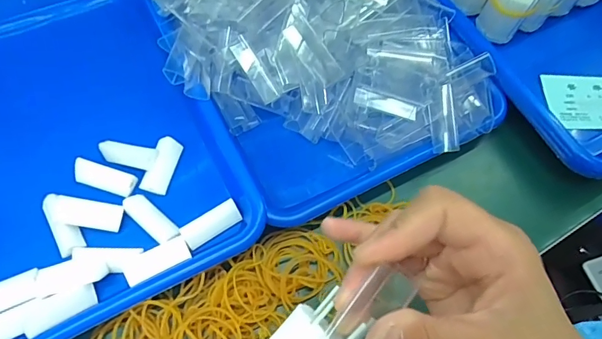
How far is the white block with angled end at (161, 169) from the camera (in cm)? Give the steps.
Endpoints: (173, 137), (151, 192)
Physical span ≈ 4.8 cm
Apparent span = √((173 - 151)² + (192 - 137)²) = 59 px
Focal length ≈ 420 px
Depth = focal length × physical span / apparent span = 420 × 4.8 / 59 = 34.2 cm
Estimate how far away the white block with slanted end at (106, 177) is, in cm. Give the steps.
Endpoints: (74, 166), (135, 186)
Physical span ≈ 5.1 cm
Apparent span = √((135 - 74)² + (186 - 166)²) = 64 px
Depth = focal length × physical span / apparent span = 420 × 5.1 / 64 = 33.5 cm
